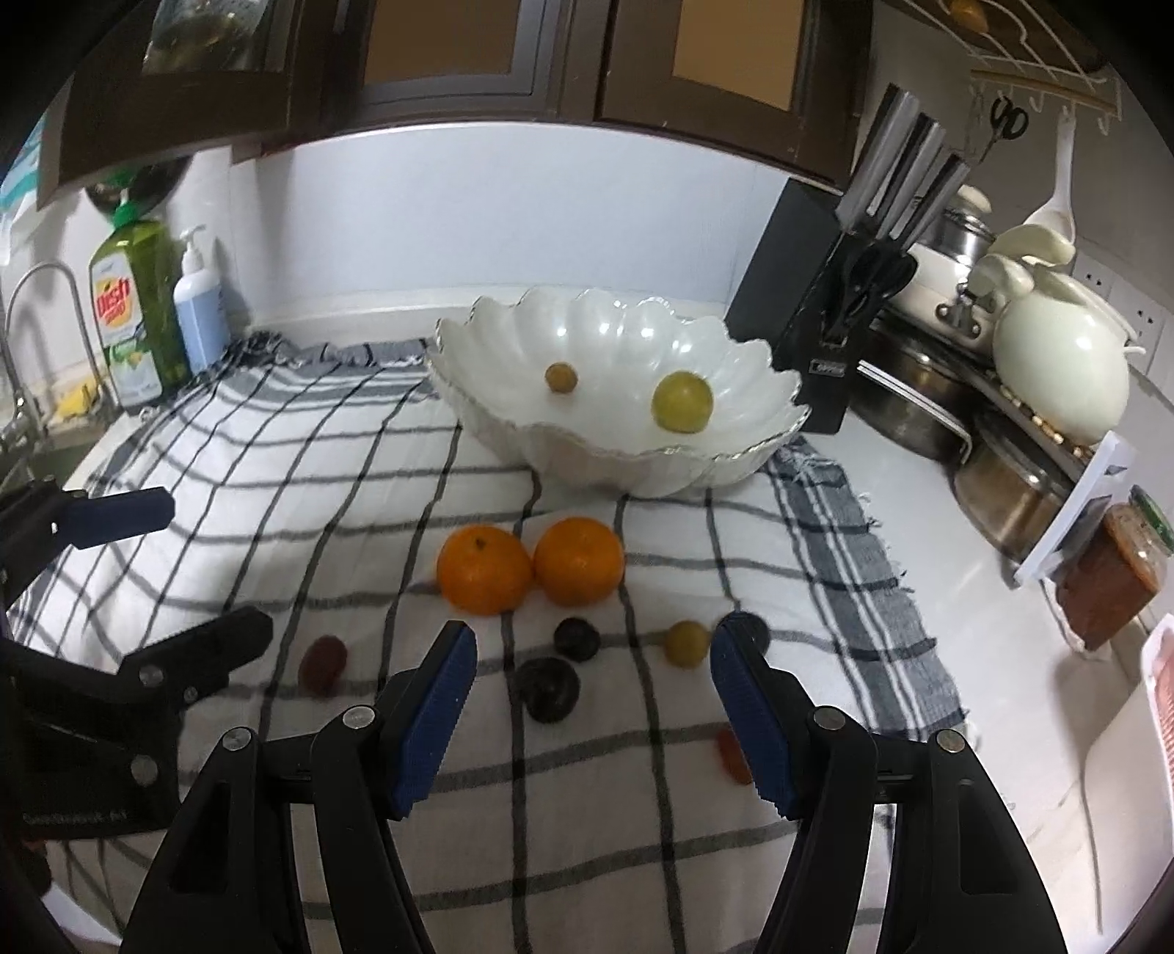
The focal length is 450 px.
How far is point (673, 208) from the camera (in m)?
0.42
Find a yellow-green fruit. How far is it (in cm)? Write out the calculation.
Pixel: (682, 398)
Edge pixels: (675, 431), (690, 372)
Size in the image = sqrt((690 - 675)^2 + (431 - 372)^2) = 61 px
Physical size ≈ 4.8 cm
Distance from the camera = focal length * physical size / size in the image = 450 * 4.8 / 61 = 35.4 cm
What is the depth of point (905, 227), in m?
0.26
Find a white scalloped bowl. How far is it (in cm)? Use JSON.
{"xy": [540, 435], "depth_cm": 22.5}
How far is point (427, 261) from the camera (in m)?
0.42
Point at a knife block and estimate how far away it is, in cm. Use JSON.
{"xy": [784, 296], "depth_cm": 34.8}
